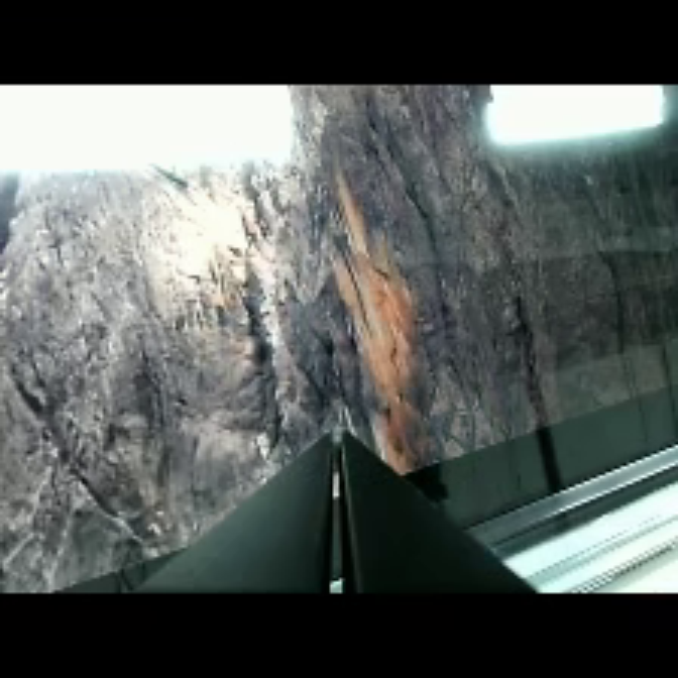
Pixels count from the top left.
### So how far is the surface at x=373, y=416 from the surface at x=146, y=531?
11.8 centimeters

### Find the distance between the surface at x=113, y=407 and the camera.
29.3 centimeters

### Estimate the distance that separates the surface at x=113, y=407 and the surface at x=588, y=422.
27.5 centimeters

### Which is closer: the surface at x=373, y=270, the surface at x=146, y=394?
the surface at x=146, y=394

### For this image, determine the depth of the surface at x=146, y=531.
29.6 centimeters

